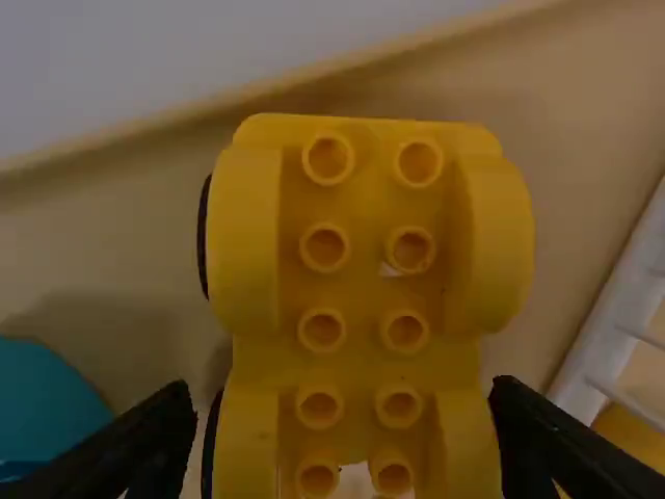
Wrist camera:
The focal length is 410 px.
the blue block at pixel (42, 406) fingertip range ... 6.4 centimeters
